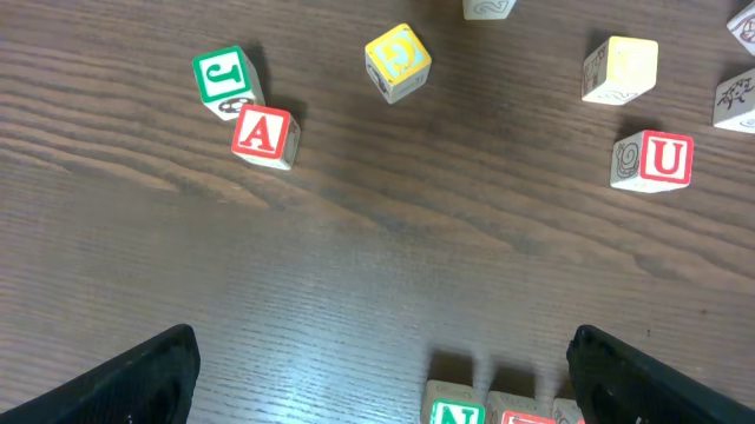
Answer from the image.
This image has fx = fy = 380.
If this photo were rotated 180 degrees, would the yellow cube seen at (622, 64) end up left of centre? yes
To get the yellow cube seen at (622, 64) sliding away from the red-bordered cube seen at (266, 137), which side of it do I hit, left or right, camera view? left
